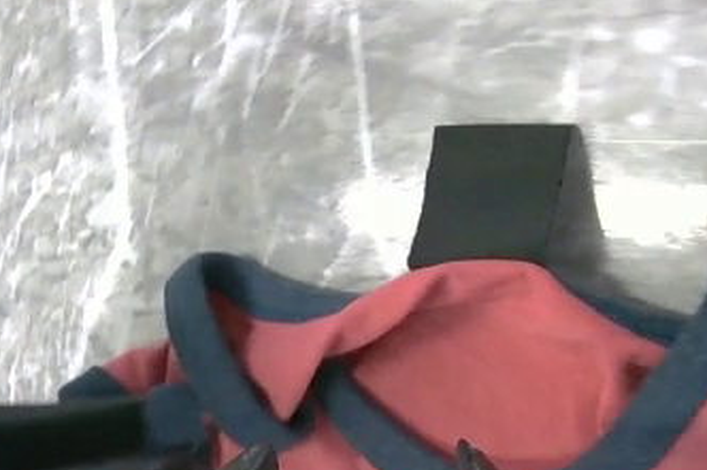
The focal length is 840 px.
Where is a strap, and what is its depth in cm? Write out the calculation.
Pixel: (505, 183)
Endpoints: (425, 196), (591, 193)
Apparent span = √((591 − 425)² + (196 − 193)²) = 166 px
True span ≈ 4.4 cm
Depth = focal length × true span / apparent span = 840 × 4.4 / 166 = 22.3 cm
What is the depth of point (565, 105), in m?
0.216
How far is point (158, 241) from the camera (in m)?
0.303
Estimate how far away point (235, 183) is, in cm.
27.9
